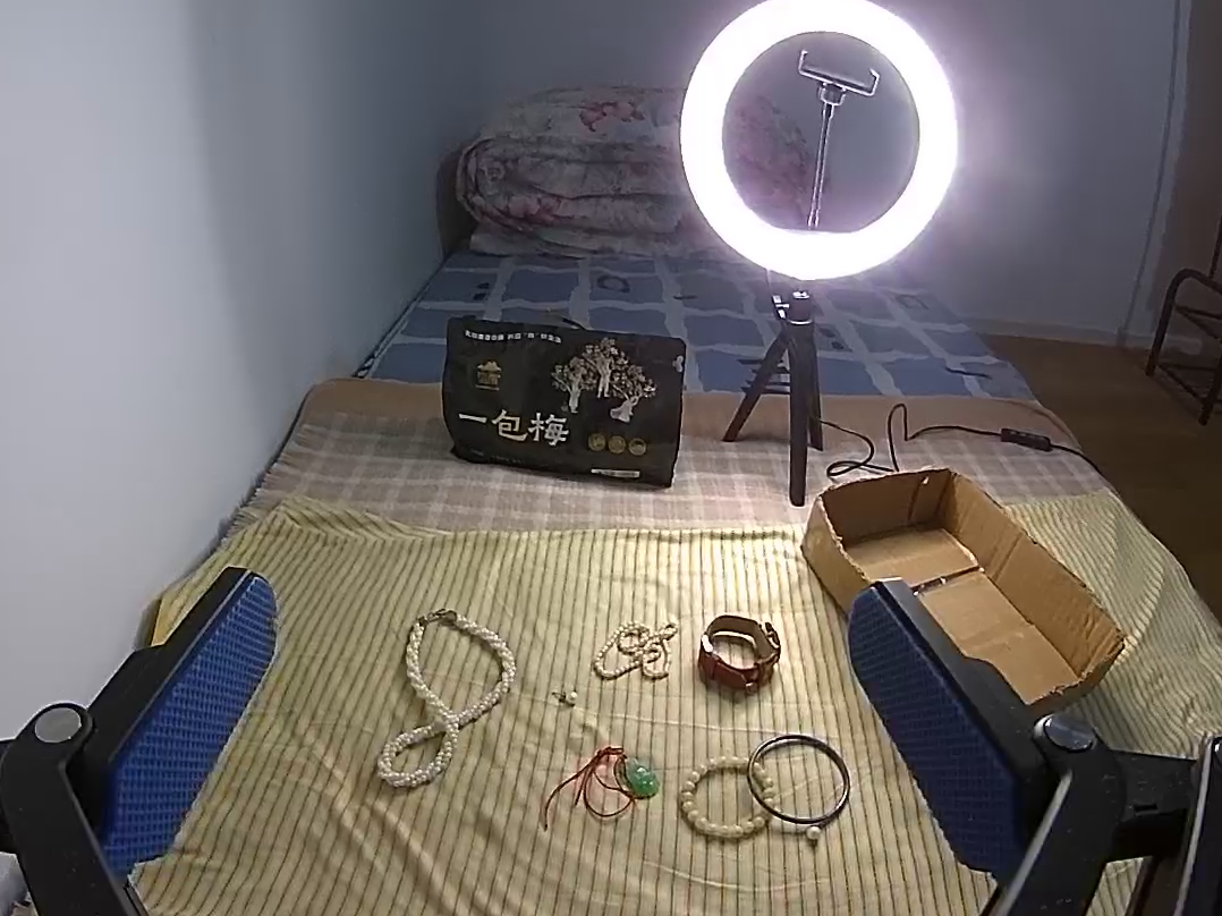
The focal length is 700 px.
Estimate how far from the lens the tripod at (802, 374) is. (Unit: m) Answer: Roughly 0.650 metres from the viewpoint.
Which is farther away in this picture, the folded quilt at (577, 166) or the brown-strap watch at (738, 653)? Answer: The folded quilt is the more distant one.
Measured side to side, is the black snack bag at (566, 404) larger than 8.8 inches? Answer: no
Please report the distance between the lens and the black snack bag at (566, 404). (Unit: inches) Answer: Close to 26.5 inches.
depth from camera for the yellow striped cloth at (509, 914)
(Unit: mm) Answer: The camera is 304 millimetres from the yellow striped cloth at (509, 914).
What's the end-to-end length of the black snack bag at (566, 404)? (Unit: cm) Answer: Approximately 23.6 centimetres.
